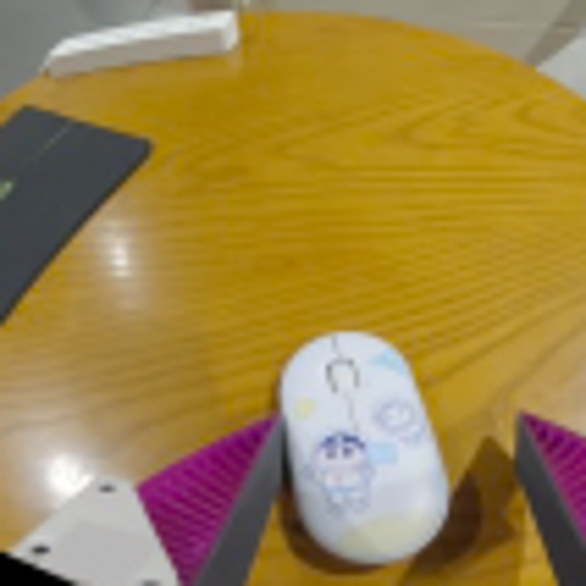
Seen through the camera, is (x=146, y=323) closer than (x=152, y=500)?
No

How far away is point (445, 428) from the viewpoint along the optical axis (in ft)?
0.66

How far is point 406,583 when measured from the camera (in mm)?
166

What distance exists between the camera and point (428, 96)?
349 mm

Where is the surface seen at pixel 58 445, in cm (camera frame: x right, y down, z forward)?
(-12.9, 8.1, 22.4)

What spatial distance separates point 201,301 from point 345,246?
8.6cm

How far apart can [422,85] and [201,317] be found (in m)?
0.26

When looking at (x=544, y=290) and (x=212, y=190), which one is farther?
(x=212, y=190)

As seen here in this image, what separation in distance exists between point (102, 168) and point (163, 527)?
1.016 ft

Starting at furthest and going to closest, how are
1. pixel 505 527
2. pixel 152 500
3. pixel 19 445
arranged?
1. pixel 19 445
2. pixel 505 527
3. pixel 152 500

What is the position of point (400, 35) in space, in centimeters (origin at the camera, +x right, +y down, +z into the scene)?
(9.7, -25.2, 41.9)

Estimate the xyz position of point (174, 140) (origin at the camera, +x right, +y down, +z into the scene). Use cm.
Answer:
(-9.6, -11.4, 35.6)

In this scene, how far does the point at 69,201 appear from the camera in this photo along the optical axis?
33.2 centimetres

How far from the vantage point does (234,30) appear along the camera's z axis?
0.44m

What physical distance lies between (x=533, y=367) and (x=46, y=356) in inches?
10.44

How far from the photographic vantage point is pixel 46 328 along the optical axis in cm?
26.9

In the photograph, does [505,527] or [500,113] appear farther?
[500,113]

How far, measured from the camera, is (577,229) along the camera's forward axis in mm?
253

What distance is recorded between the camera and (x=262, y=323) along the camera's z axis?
24.9 cm

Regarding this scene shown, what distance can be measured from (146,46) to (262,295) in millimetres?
339

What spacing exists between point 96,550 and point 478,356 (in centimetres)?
18.9

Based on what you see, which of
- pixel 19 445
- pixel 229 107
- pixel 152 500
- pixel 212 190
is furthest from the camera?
pixel 229 107

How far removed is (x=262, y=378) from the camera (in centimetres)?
23.1
